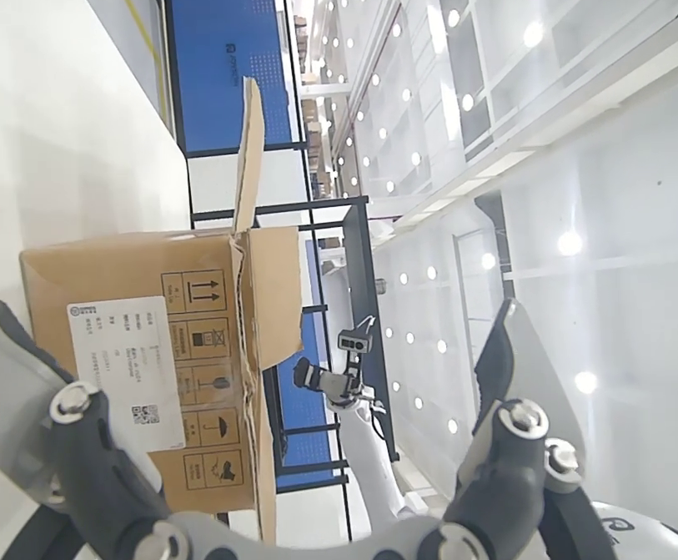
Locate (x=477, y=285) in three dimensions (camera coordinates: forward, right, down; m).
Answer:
(5.958, 2.008, 0.074)

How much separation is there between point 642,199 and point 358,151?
4365 mm

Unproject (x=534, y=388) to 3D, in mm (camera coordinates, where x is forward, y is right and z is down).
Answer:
(95, 46, 25)

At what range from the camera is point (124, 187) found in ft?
1.665

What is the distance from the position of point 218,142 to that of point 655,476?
5326 millimetres

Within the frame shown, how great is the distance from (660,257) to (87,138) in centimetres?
494.8

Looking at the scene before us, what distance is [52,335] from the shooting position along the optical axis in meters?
0.283

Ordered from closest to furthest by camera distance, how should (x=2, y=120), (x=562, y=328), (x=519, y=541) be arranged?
(x=519, y=541), (x=2, y=120), (x=562, y=328)

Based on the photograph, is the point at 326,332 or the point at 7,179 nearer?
the point at 7,179

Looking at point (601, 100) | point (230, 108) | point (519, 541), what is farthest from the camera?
point (601, 100)

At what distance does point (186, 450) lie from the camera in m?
0.313

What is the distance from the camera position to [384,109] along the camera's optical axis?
22.952ft

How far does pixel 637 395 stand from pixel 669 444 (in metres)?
0.524

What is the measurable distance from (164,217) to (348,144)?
22.516 feet

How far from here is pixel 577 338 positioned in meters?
4.727

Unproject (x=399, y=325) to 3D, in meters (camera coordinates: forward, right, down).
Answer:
(7.463, 1.099, 0.831)

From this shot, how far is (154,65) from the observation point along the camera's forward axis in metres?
3.001

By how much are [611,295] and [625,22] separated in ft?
8.739

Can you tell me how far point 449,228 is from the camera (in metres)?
6.365

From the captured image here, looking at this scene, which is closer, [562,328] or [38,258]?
[38,258]

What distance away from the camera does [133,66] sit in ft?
8.203

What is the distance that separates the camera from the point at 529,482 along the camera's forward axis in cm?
7.3

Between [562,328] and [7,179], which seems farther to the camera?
[562,328]
